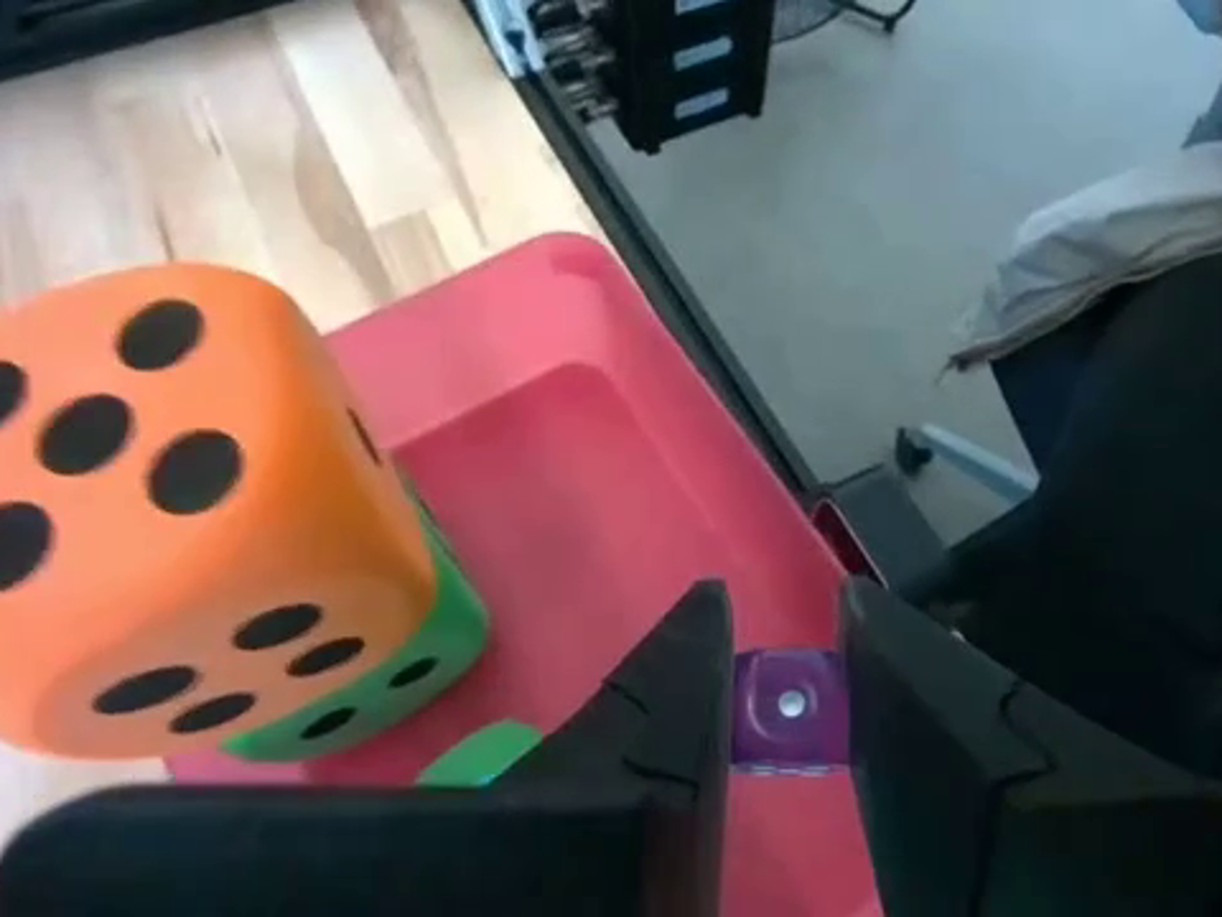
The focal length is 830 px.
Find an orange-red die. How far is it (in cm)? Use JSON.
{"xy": [164, 569], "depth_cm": 13.8}
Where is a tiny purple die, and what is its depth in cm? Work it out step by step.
Location: (787, 678)
Opposite edges: (789, 650), (789, 770)
Size in pixels = 770 - 650 = 120 px
Real size ≈ 1.3 cm
Depth = focal length * real size / size in pixels = 830 * 1.3 / 120 = 9.0 cm
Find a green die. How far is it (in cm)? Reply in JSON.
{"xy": [357, 711], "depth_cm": 24.9}
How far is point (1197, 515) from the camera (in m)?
0.462
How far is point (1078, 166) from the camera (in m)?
1.507
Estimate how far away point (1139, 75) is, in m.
1.628
